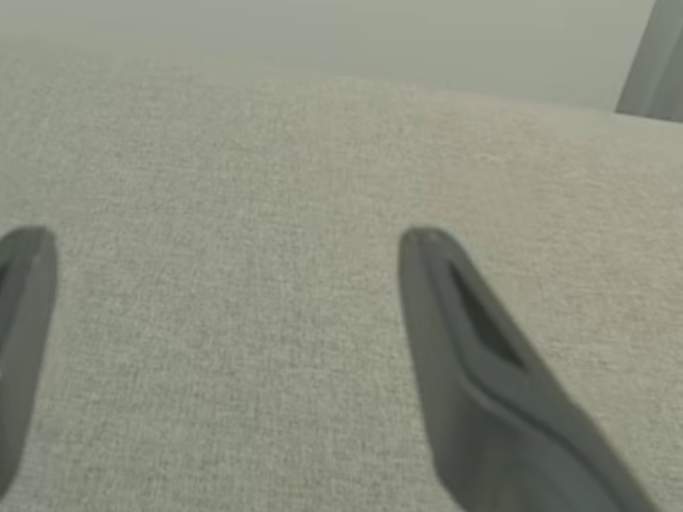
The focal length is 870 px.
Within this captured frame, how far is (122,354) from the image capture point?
10.98 inches

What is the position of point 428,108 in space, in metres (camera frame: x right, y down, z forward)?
(0.048, -0.083, 0.488)

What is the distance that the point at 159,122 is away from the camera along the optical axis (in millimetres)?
418

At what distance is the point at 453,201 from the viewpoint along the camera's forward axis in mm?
393

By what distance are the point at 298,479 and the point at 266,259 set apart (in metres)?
0.103

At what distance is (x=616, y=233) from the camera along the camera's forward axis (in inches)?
15.49

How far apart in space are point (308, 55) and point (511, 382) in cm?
75.6

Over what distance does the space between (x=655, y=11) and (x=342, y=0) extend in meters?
0.277

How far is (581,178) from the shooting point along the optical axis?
0.435m

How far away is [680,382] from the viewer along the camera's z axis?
0.316 metres

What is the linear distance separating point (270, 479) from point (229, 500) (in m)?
0.014

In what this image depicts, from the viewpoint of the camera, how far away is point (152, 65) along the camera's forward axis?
1.601 ft

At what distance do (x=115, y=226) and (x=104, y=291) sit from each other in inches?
1.65

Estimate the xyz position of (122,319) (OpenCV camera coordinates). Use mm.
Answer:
(-76, 22, 291)

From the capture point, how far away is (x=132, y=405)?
0.263 meters

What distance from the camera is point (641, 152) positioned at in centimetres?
48.0

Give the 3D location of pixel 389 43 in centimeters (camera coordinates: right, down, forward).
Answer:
(4.5, -20.0, 80.8)
